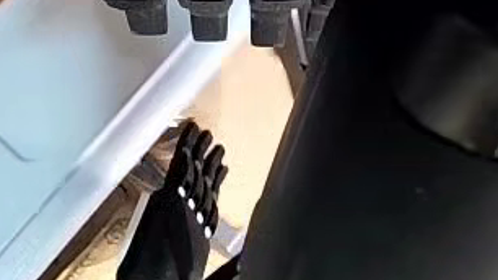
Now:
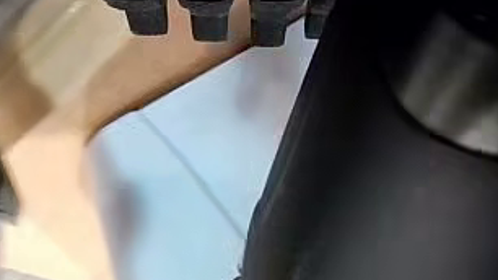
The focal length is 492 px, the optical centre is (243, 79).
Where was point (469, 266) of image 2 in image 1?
on the gripper
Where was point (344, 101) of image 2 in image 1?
on the gripper
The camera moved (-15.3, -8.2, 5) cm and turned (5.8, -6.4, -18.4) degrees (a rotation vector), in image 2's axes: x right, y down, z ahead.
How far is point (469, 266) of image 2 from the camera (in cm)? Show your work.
Match in image 1: it moves with the camera, so can't triangulate
Depth by eye ~ 5.7 cm
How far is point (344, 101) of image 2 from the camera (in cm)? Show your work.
Match in image 1: it moves with the camera, so can't triangulate
Depth by eye ~ 5.6 cm
